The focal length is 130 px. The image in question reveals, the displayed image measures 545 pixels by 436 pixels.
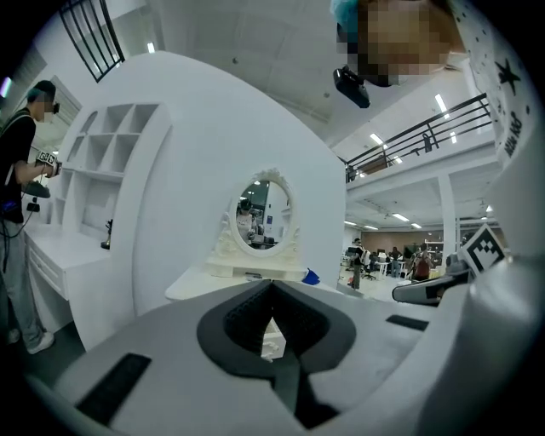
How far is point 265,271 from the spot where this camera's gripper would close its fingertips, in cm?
89.7

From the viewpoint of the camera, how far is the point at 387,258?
4504mm

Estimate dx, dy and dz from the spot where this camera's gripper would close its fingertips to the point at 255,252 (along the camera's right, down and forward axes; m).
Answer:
(-0.129, 0.204, 0.842)

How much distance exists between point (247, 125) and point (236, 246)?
1087mm

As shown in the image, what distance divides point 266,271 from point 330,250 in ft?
2.284

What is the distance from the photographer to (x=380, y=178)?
2398mm

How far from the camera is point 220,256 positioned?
862 millimetres

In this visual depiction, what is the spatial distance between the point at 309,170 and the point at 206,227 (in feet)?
3.474

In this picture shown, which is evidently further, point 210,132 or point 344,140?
point 344,140

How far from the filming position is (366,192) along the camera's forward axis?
3031 mm

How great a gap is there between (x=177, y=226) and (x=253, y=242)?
0.583m

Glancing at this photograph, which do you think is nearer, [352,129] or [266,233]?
[266,233]

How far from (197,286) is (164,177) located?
84.9 cm

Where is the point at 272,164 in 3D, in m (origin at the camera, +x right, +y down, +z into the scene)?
(0.009, -0.472, 1.079)

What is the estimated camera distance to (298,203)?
43.91 inches

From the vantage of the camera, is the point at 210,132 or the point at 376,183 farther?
the point at 376,183

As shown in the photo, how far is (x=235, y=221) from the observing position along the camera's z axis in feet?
3.033

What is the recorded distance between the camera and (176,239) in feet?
2.656

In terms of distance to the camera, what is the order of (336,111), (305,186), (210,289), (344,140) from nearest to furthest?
(210,289) → (305,186) → (336,111) → (344,140)

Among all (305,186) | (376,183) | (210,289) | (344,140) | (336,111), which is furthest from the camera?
(344,140)

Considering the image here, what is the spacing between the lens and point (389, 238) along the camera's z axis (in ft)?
17.016

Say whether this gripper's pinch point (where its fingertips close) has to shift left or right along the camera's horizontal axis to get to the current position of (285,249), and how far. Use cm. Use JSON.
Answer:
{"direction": "right", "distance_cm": 10.4}

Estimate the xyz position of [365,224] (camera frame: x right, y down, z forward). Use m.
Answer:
(4.574, 0.286, 5.475)

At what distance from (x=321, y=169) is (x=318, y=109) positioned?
4.803m

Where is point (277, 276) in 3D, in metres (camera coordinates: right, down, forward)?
(0.041, 0.446, 0.943)

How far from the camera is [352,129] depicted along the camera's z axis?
397.9 centimetres

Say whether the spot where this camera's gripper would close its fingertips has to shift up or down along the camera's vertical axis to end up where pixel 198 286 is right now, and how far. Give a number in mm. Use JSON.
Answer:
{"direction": "down", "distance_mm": 293}
